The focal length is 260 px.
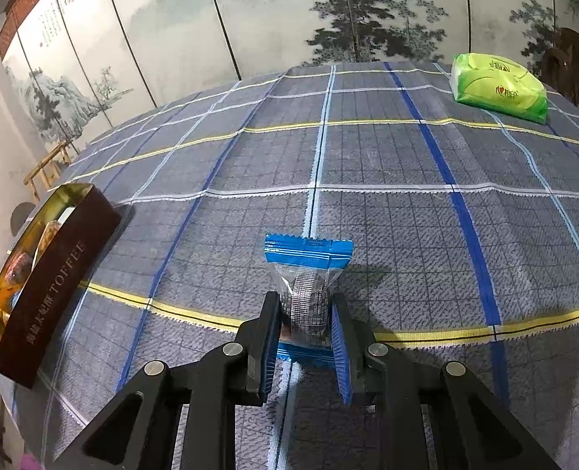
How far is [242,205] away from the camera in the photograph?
20.1 cm

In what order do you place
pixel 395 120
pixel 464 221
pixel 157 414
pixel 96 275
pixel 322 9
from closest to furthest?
pixel 157 414, pixel 464 221, pixel 96 275, pixel 395 120, pixel 322 9

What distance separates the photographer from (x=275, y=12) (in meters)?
0.704

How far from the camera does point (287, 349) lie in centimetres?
11.3

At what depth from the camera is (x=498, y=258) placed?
117 millimetres

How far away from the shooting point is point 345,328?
9.1 cm

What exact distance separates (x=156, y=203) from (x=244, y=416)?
0.703 ft

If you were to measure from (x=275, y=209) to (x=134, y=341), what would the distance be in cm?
13.8

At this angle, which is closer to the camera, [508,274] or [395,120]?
[508,274]

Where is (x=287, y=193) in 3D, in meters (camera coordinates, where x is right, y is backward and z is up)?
(-0.002, -0.197, 0.032)

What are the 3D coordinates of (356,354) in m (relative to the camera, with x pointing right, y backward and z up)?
(0.022, -0.077, -0.039)

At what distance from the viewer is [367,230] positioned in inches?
6.15

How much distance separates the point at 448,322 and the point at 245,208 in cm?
15.8

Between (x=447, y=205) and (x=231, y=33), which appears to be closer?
(x=447, y=205)

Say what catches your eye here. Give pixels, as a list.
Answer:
- clear blue-ended snack packet [307,280]

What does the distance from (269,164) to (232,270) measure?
11.2cm

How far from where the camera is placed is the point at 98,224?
213 millimetres

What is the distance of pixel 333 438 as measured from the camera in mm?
87
